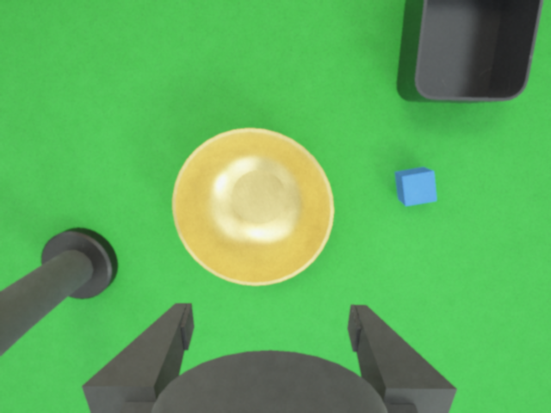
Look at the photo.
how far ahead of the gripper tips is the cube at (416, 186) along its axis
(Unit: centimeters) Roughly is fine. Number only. 22
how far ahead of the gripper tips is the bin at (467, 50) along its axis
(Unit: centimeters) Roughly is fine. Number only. 28
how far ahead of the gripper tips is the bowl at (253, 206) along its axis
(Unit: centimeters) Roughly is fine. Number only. 25
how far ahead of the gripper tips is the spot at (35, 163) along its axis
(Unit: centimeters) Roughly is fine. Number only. 29
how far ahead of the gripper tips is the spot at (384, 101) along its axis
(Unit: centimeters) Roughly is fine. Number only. 27
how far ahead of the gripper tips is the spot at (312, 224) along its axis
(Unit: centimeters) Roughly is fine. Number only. 22
